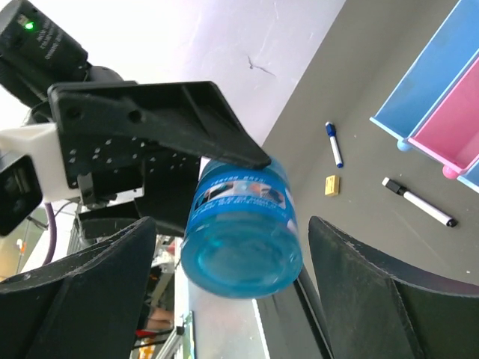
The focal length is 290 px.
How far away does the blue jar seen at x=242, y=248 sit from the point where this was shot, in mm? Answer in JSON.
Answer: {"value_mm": 148}
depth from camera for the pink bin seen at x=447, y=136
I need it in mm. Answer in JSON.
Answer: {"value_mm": 327}
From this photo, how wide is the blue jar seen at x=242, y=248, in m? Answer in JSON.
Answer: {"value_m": 0.056}
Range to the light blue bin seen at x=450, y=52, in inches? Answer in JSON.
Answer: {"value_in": 13.8}
